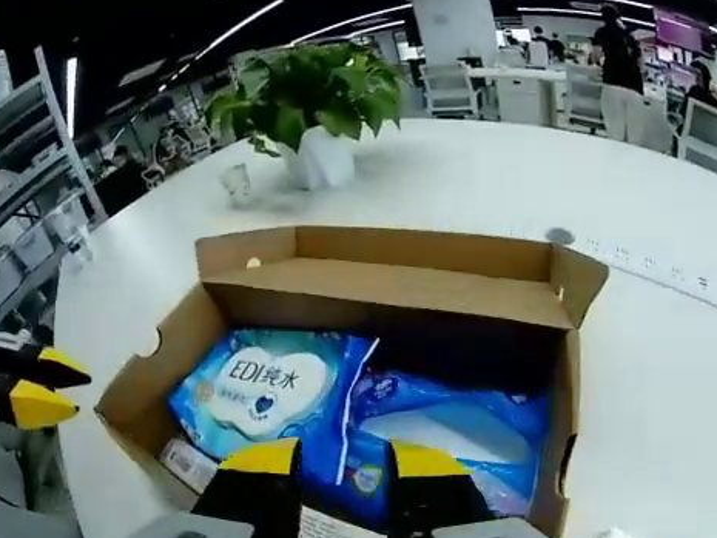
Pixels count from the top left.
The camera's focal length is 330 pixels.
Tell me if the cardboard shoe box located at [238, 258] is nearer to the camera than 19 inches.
Yes
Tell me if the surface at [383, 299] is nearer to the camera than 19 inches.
Yes
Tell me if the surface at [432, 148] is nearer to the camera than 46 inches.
Yes
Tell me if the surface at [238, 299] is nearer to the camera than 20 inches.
Yes
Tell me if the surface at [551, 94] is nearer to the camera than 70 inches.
No
